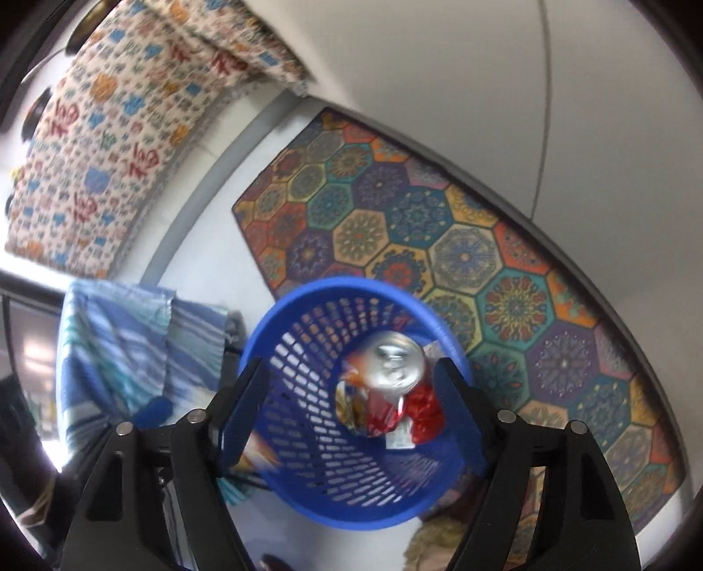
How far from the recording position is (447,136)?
318 millimetres

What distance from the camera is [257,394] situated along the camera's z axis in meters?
0.102

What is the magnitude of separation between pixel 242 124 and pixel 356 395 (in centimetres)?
89.7

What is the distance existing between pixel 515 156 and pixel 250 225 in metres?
0.705

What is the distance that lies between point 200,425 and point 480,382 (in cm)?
43.6

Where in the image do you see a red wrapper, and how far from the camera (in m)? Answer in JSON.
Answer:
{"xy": [424, 410], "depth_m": 0.346}

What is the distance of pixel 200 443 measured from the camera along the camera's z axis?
0.212 feet

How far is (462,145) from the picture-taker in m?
0.303

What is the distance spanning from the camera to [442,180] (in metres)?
0.506

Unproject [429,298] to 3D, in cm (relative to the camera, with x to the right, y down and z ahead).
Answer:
(14.3, 1.5, 47.0)

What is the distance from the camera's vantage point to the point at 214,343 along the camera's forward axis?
49.6cm

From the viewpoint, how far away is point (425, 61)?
7.85 inches

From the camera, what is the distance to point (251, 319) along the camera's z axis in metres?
0.659

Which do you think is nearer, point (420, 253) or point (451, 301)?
point (451, 301)

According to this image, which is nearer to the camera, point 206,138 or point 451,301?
point 451,301

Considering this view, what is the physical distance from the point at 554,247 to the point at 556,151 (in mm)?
178

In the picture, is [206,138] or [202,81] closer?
[202,81]

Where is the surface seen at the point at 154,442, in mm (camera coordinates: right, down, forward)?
(-66, 52, 63)
